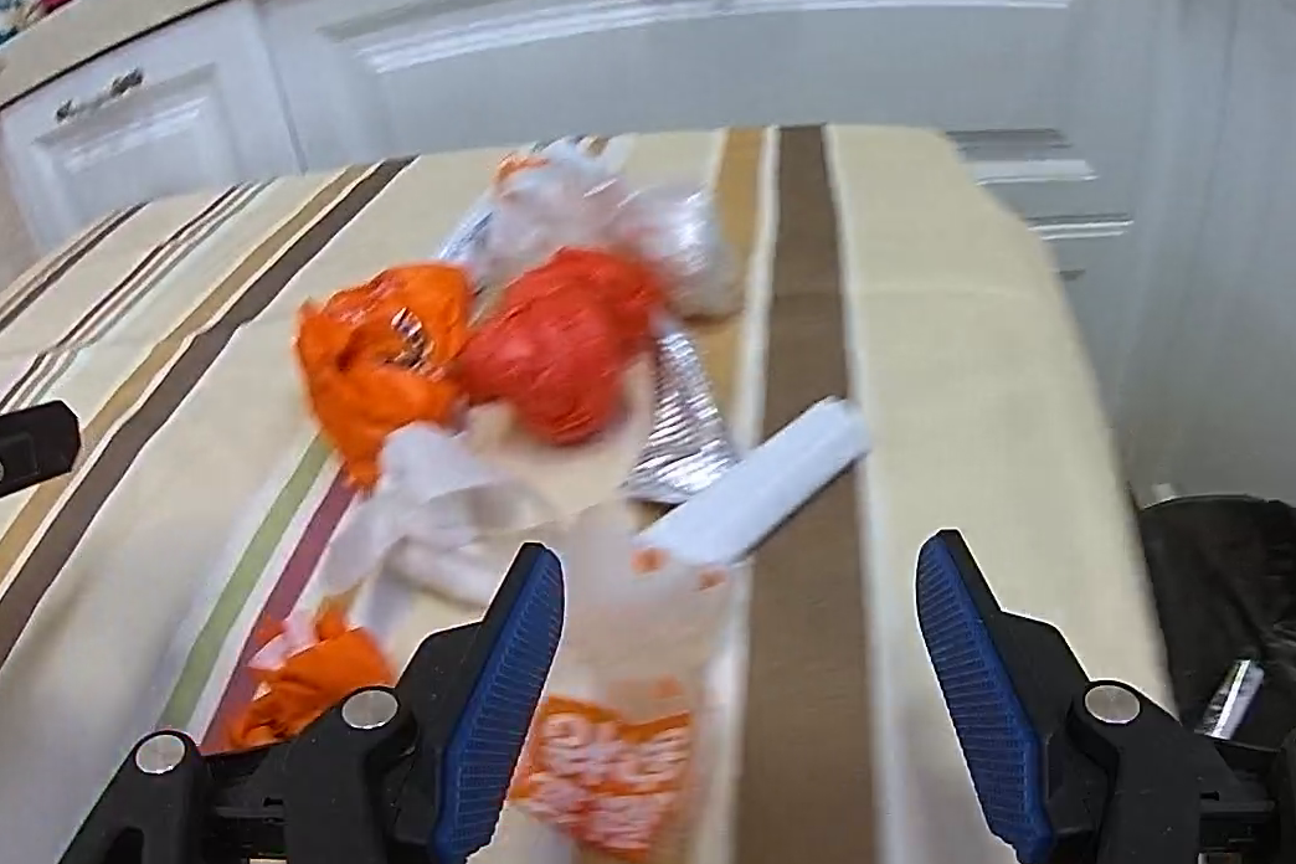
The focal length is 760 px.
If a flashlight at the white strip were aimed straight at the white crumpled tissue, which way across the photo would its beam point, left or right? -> Left
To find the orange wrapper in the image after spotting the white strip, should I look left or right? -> Left
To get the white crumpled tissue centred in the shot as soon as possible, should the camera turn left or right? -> Left
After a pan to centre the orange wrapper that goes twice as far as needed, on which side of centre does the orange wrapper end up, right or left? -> Right
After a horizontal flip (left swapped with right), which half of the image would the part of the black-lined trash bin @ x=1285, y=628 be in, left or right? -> Left
